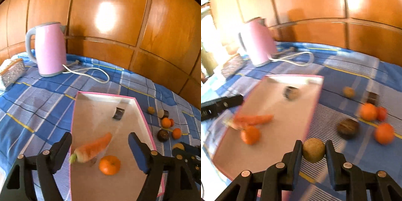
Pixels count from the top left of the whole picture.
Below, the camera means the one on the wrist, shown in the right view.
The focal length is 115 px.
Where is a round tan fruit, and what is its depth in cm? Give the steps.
Location: (313, 150)
Endpoints: (314, 137), (314, 163)
Span in pixels = 163 - 137 = 26 px
Real span ≈ 2.7 cm
Depth = focal length × real span / span in pixels = 115 × 2.7 / 26 = 11.9 cm
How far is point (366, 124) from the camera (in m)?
0.221
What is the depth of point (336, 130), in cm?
21.2
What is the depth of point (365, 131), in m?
0.211
